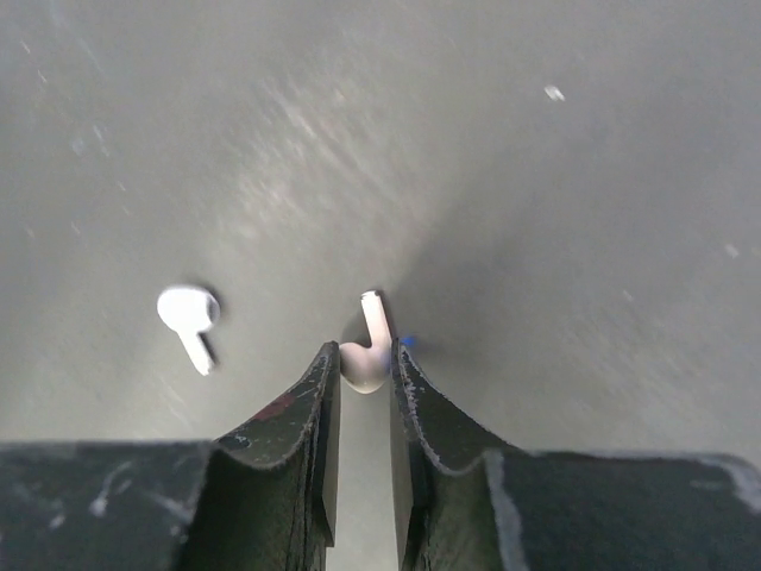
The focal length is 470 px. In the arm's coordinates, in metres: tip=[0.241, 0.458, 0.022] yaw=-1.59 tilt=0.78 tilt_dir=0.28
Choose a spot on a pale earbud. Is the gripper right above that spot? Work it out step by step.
Pale earbud: pixel (363, 363)
Going straight down, the gripper lands at: (370, 351)
Offset right in the picture ≈ -0.002 m
Offset up in the picture ≈ -0.004 m
Picture right, in the arm's axes = (cos(yaw), sin(yaw)) = (cos(-1.59), sin(-1.59)) = (-0.019, -1.000)
Picture up, in the arm's axes = (-sin(yaw), cos(yaw)) = (1.000, -0.019)
Move = offset right × picture right + offset up × picture up = -0.002 × (-0.019, -1.000) + (-0.004) × (1.000, -0.019) = (-0.004, 0.002) m
New position = tip + move = (0.241, 0.458) + (-0.004, 0.002) = (0.237, 0.460) m
Length of the move = √((-0.004)² + 0.002²) = 0.004 m
Lined up (within 0.02 m)? 0.004 < 0.02, so yes
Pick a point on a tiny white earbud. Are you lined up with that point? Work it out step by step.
Tiny white earbud: pixel (188, 309)
Going straight down, the gripper lands at: (370, 351)
Offset right in the picture ≈ -0.065 m
Offset up in the picture ≈ 0.010 m
Picture right, in the arm's axes = (cos(yaw), sin(yaw)) = (cos(-1.59), sin(-1.59)) = (-0.019, -1.000)
Picture up, in the arm's axes = (-sin(yaw), cos(yaw)) = (1.000, -0.019)
Move = offset right × picture right + offset up × picture up = -0.065 × (-0.019, -1.000) + 0.010 × (1.000, -0.019) = (0.011, 0.065) m
New position = tip + move = (0.241, 0.458) + (0.011, 0.065) = (0.252, 0.523) m
Length of the move = √(0.011² + 0.065²) = 0.066 m
Lined up (within 0.02 m)? 0.066 ≥ 0.02, so no
